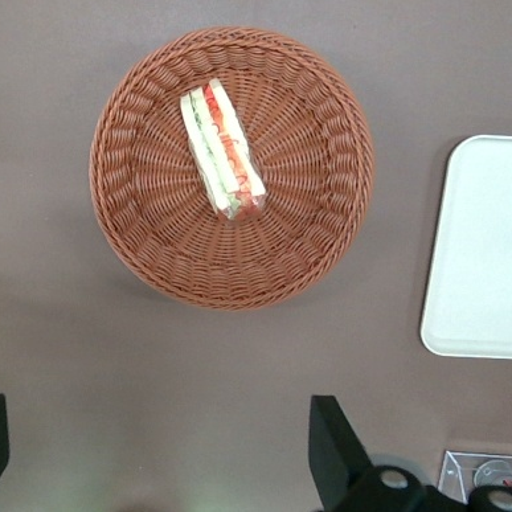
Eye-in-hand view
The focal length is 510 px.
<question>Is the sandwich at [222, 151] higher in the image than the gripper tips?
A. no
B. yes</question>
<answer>B</answer>
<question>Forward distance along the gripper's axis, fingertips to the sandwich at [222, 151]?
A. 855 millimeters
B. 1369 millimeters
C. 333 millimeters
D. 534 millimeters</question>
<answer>C</answer>
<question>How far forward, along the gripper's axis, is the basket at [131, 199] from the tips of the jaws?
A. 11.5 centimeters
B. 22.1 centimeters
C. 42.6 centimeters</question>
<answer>C</answer>
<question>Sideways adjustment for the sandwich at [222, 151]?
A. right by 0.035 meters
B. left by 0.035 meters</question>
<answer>A</answer>
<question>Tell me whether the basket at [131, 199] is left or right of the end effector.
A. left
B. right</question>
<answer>A</answer>
